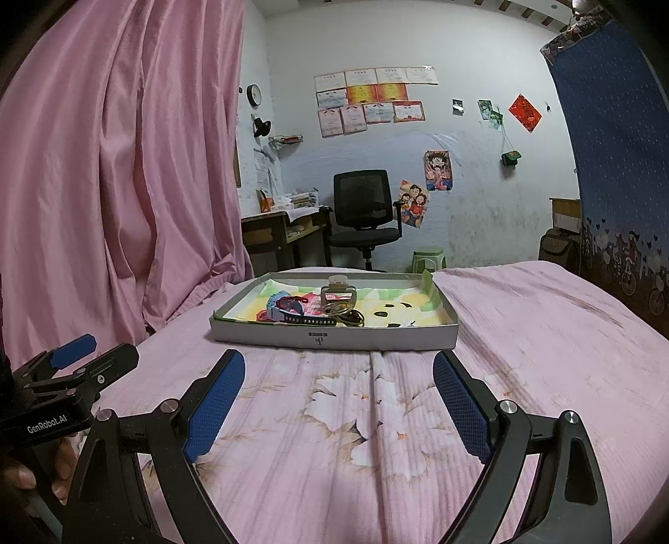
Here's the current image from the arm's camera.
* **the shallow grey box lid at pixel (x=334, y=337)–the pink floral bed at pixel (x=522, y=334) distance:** 10.3 inches.
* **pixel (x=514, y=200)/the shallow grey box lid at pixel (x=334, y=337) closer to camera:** The shallow grey box lid at pixel (x=334, y=337).
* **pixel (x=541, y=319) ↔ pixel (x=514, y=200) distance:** 88.8 inches.
